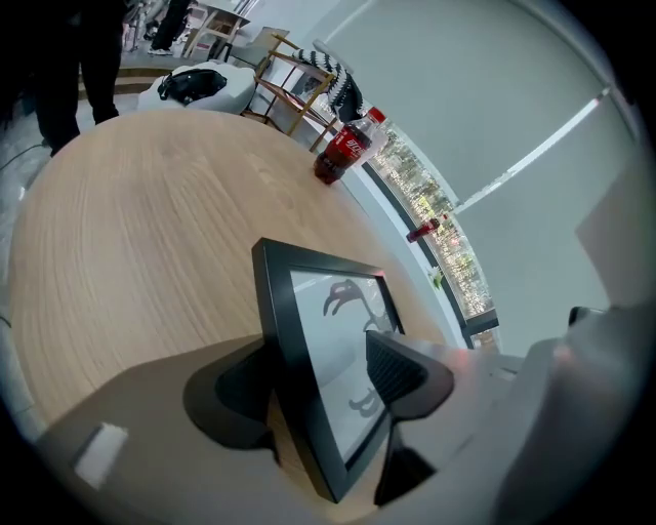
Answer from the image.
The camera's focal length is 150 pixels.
- red label position in the image: column 346, row 151
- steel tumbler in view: N
